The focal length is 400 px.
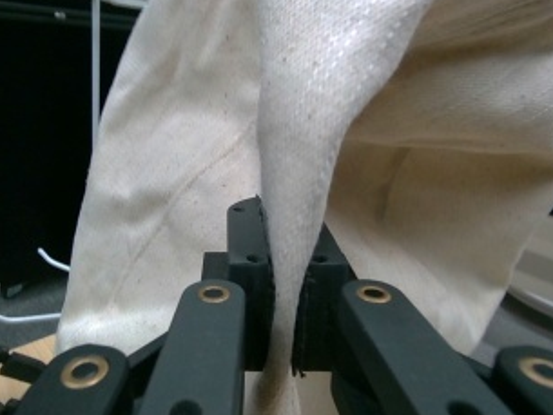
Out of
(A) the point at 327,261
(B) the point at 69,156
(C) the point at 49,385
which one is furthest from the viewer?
(B) the point at 69,156

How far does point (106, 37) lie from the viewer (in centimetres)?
112.3

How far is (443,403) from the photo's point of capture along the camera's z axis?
0.050 metres

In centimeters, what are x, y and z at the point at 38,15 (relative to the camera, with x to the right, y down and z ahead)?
(-63.6, -51.7, 98.7)

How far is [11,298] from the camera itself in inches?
55.60

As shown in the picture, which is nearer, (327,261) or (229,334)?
(229,334)

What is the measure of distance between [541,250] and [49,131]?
62.92 inches

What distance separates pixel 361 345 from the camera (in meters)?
0.064

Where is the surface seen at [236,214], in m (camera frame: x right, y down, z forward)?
(-0.011, 0.002, 0.104)

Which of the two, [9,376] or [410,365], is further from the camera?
[9,376]

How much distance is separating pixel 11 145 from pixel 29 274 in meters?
0.510

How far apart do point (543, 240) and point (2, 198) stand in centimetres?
171.3

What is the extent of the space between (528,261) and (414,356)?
154.1cm

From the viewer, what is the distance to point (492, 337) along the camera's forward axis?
1.741 meters

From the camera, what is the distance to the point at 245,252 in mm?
83

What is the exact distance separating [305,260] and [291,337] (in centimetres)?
1.6

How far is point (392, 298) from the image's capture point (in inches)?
2.83

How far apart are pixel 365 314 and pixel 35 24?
4.132 feet

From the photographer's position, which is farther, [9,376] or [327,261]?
[9,376]

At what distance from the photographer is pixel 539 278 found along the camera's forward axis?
1.351 meters

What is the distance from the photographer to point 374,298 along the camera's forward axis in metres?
0.074

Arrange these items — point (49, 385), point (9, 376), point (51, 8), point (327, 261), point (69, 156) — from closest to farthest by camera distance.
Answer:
point (49, 385) → point (327, 261) → point (9, 376) → point (51, 8) → point (69, 156)

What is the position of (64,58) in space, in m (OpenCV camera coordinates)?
(-0.623, -0.438, 1.094)
